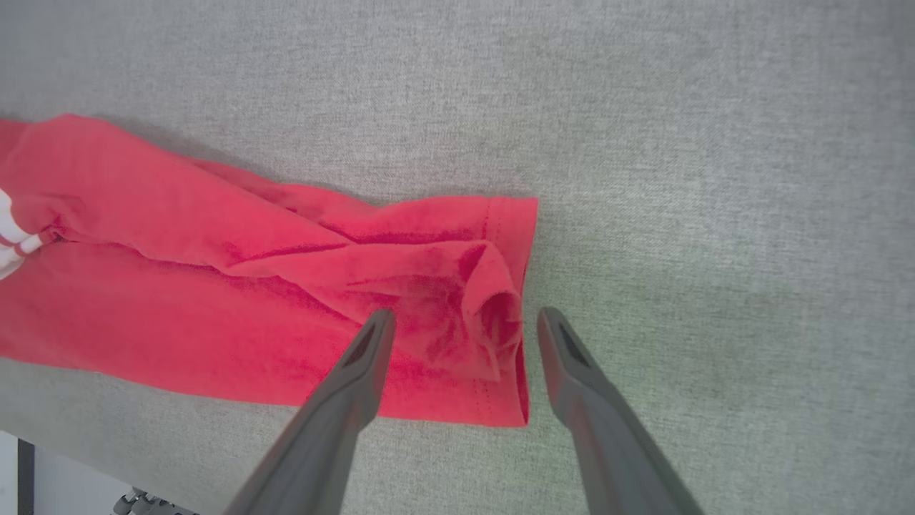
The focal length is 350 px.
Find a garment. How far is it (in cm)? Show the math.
Position in the image: (214, 300)
Endpoints: (240, 400), (279, 183)
Apparent span = sqrt((279 - 240)**2 + (400 - 183)**2) = 220 px
Physical span ~ 10.7 cm
Distance = focal length * physical span / apparent span = 350 * 10.7 / 220 = 17.0 cm
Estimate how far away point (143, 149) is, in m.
0.16
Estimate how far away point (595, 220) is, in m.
0.14
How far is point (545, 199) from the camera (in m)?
0.14
